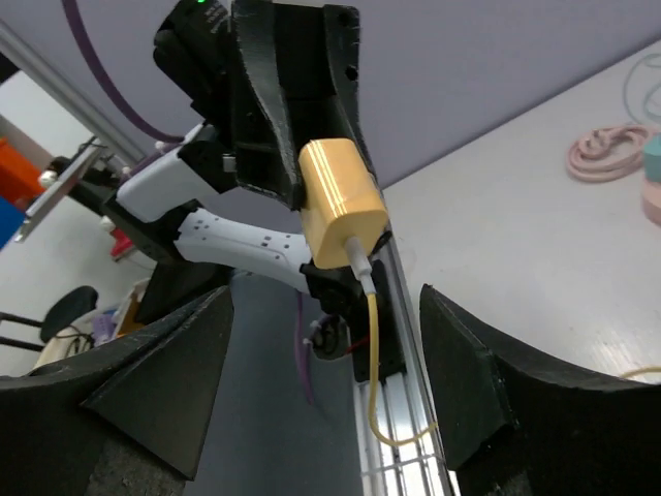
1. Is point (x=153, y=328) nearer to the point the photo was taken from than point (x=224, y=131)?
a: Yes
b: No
a
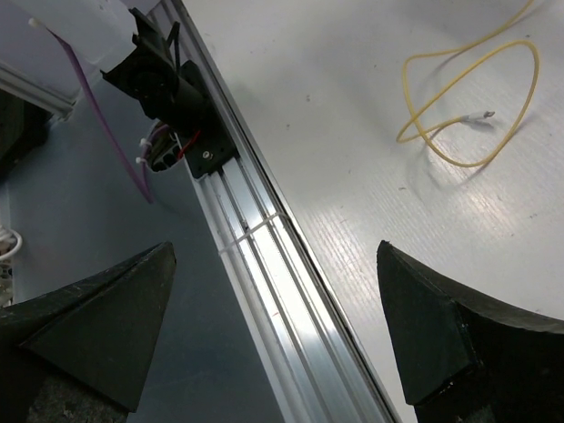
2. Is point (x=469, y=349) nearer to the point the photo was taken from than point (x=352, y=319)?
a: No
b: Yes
b
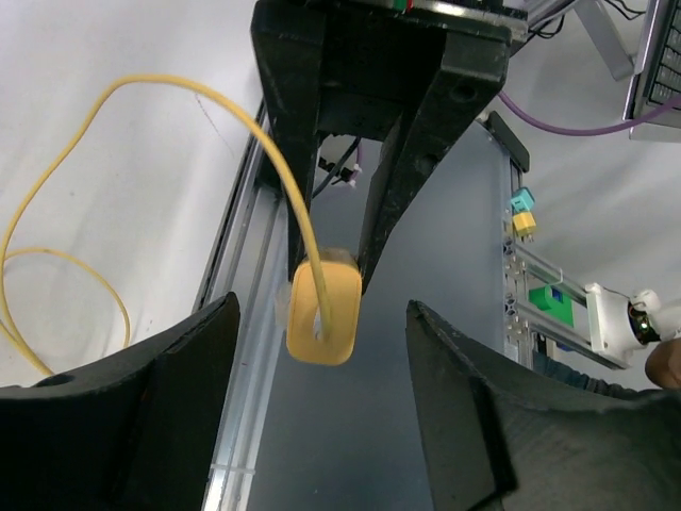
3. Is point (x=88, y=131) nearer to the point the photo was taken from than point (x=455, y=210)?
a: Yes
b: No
a
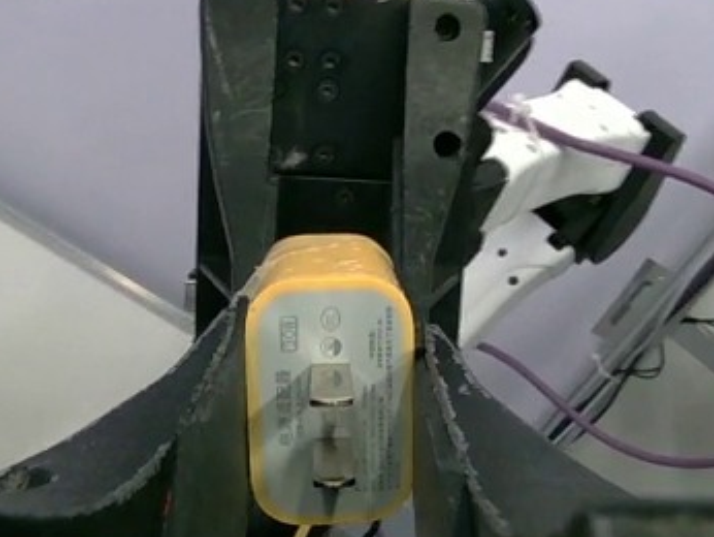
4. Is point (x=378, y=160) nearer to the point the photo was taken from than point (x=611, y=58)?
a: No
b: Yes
b
